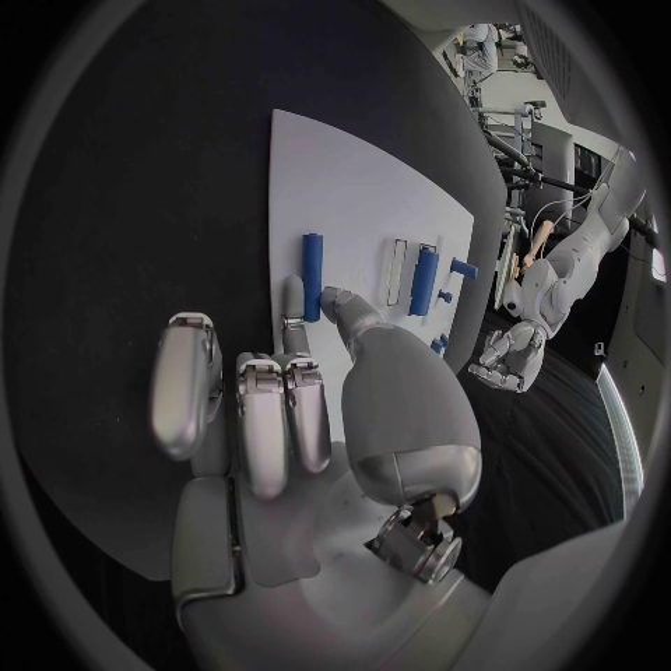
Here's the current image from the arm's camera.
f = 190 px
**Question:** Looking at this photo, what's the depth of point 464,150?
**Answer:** 8.3 in.

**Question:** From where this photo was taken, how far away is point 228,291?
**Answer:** 4.4 in.

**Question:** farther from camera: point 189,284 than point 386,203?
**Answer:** No.

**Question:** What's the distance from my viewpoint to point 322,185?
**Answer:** 4.7 in.

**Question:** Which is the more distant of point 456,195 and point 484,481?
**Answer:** Point 484,481.

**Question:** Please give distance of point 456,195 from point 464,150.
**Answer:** 3.1 in.

